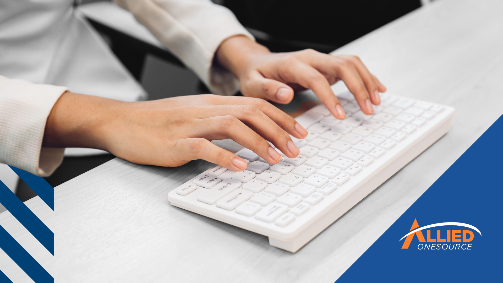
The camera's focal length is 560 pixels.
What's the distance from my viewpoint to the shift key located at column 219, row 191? Close to 44.5 centimetres.
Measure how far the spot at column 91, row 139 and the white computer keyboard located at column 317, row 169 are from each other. ~22.3 centimetres
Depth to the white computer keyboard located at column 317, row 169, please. Maybe 46.0 centimetres.
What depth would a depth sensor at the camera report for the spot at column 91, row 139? The spot at column 91, row 139 sits about 53.8 centimetres away.
